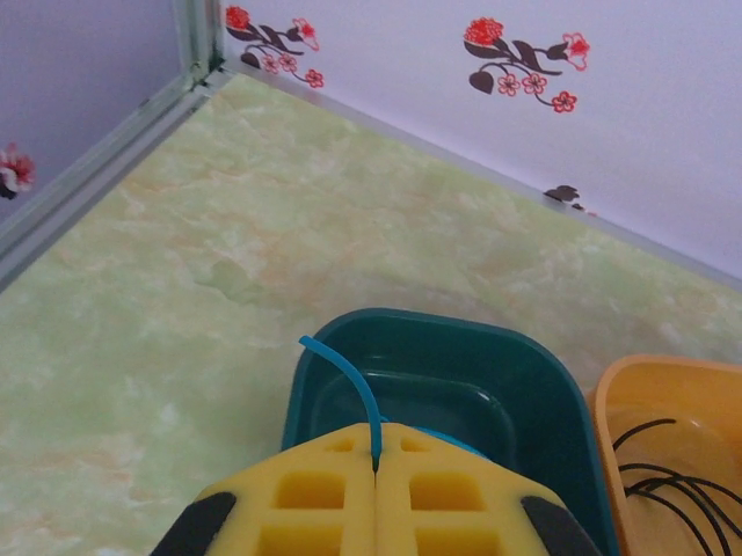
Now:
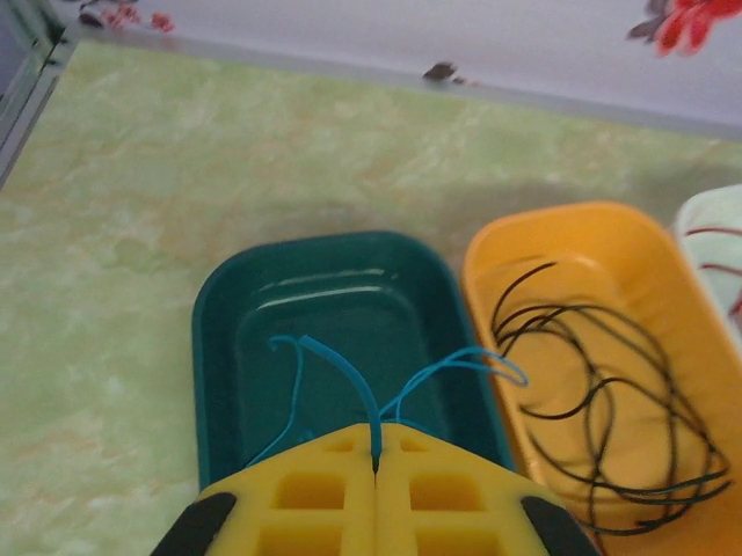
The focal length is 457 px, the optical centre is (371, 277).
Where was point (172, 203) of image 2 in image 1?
[282, 239]
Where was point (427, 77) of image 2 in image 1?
[547, 195]
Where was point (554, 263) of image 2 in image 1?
[674, 421]
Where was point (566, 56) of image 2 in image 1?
[696, 212]
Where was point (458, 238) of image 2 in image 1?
[565, 361]
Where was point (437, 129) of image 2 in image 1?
[556, 245]
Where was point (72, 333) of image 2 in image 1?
[143, 341]
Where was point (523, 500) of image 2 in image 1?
on the gripper
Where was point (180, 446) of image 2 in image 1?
hidden
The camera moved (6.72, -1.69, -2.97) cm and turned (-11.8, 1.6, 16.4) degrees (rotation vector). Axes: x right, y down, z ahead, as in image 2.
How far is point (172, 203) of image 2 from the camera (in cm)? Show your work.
Match in image 1: (282, 239)
Lens distortion: small
Without the rotation = (282, 239) rotated by (11.8, -1.6, -16.4) degrees = (244, 172)
Shift in x = 244 - 172 = 72 px
Pixels from centre = 244 - 371 = -127 px
Depth = (focal length · move right - pixels from centre · move ahead) / shift = (457 · 6.72 - (-127) · (-2.97)) / 72 = (3071.04 - 377.19) / 72 = 2693.85 / 72 = 37.4 cm
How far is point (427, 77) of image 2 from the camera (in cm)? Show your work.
Match in image 1: (547, 195)
Lens distortion: small
Without the rotation = (547, 195) rotated by (11.8, -1.6, -16.4) degrees = (499, 46)
Shift in x = 499 - 427 = 72 px
Pixels from centre = 499 - 371 = 128 px
Depth = (focal length · move right - pixels from centre · move ahead) / shift = (457 · 6.72 - 128 · (-2.97)) / 72 = (3071.04 - (-380.16)) / 72 = 3451.2 / 72 = 47.9 cm
